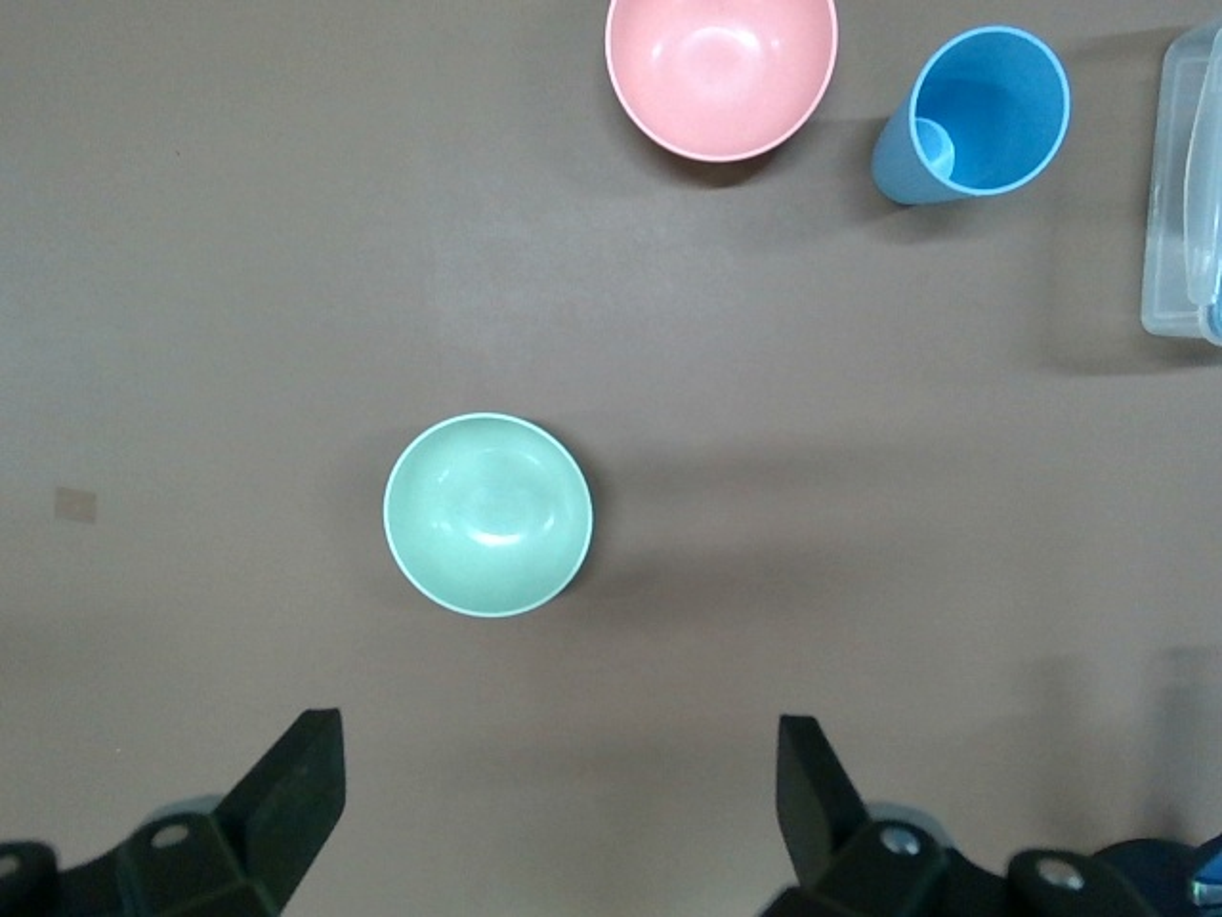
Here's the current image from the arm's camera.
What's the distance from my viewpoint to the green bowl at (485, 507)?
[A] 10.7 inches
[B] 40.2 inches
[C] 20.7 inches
C

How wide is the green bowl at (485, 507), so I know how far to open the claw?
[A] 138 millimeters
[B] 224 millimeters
A

